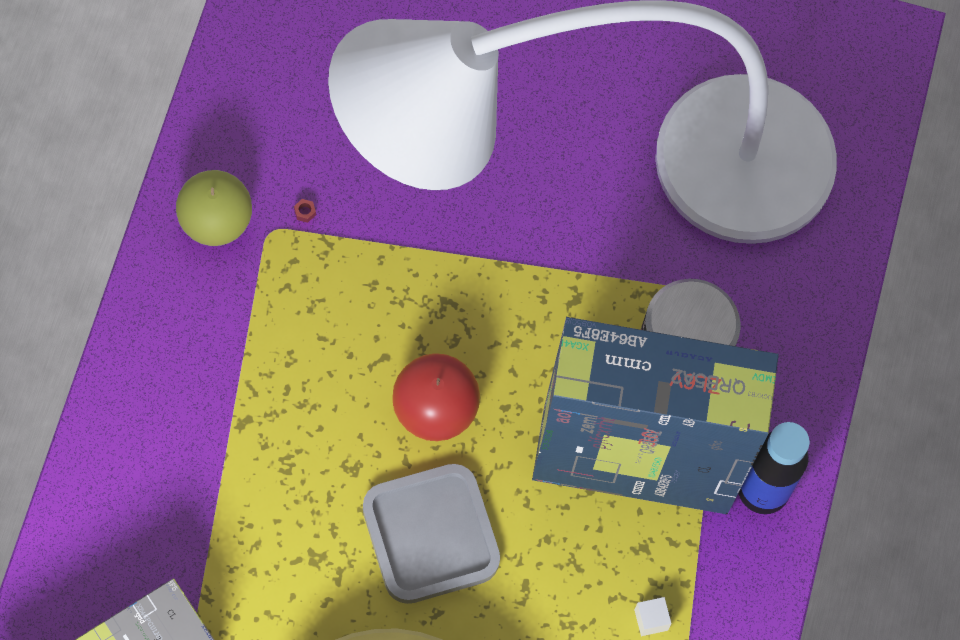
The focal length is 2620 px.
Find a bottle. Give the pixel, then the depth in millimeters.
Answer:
(776, 469), 2002 millimeters

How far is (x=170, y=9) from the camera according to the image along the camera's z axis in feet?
10.127

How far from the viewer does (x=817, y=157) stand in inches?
86.14

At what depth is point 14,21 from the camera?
120.85 inches

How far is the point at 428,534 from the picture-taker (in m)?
2.066

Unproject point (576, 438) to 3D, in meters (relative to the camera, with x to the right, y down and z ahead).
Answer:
(0.073, 0.089, 1.977)

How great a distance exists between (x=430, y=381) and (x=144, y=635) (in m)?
0.299

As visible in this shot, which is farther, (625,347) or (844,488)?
(844,488)

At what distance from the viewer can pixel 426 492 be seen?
6.820ft

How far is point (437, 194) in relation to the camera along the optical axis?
7.138ft

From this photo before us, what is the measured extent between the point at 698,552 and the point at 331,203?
417 mm

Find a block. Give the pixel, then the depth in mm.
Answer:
(652,616), 2034 mm

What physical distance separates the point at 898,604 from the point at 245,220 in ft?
3.524

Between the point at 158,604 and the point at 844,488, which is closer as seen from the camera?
the point at 158,604

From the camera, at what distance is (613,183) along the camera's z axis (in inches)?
86.16

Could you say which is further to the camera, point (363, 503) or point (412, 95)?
point (363, 503)

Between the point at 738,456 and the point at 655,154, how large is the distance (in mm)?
347

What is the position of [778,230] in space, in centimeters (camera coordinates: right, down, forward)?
(24.6, -7.4, 216.4)

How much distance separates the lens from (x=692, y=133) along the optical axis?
2189mm
